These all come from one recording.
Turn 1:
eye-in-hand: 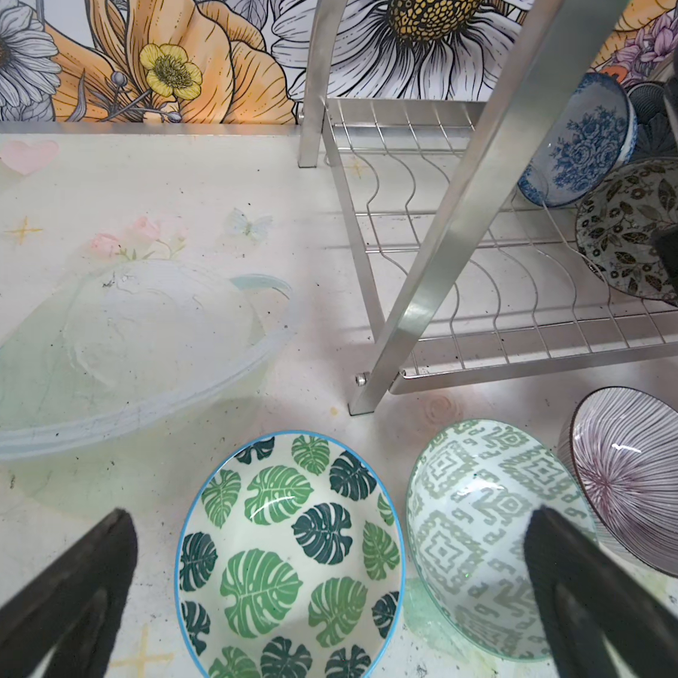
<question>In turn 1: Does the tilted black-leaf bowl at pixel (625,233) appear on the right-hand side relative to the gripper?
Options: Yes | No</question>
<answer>Yes</answer>
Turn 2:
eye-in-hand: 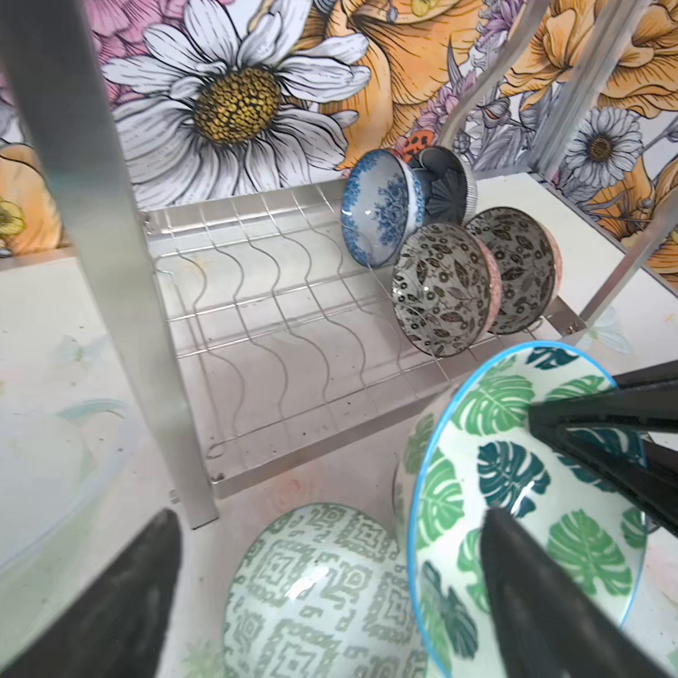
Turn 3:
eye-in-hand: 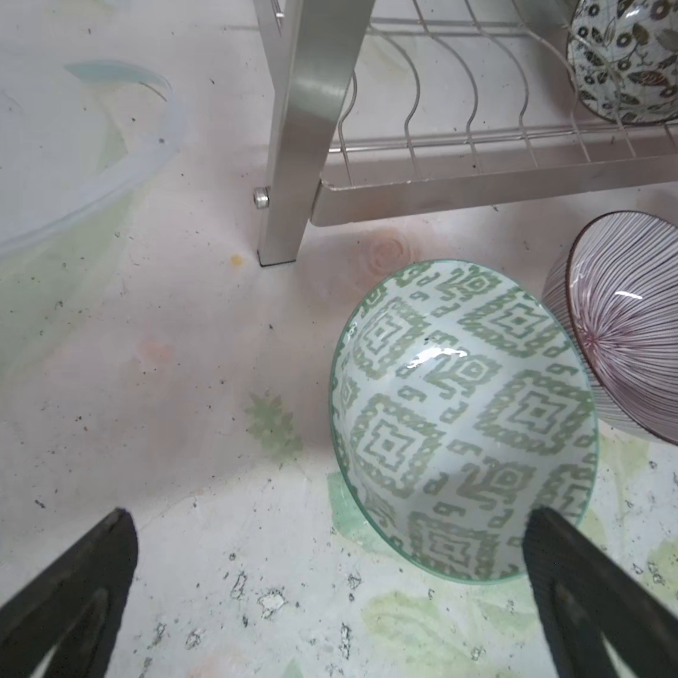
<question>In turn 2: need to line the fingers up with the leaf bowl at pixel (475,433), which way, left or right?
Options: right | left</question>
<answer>right</answer>
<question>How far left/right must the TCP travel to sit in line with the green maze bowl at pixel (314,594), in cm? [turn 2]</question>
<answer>Left by 1.1 cm</answer>
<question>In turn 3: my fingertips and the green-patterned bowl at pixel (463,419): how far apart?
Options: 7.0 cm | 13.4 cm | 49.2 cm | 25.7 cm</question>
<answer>13.4 cm</answer>
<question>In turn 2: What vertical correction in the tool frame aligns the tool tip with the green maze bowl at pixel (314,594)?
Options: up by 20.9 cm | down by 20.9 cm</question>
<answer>down by 20.9 cm</answer>
